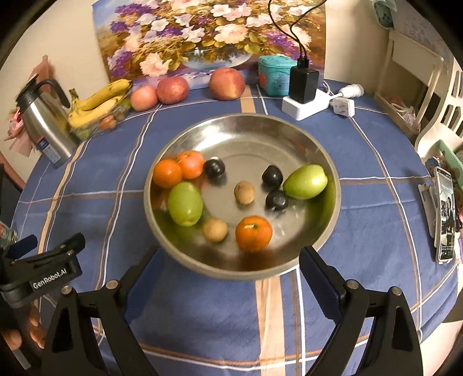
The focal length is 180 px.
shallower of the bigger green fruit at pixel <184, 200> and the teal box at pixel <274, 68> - the bigger green fruit
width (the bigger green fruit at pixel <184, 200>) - 0.040 meters
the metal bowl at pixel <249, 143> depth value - 0.260 meters
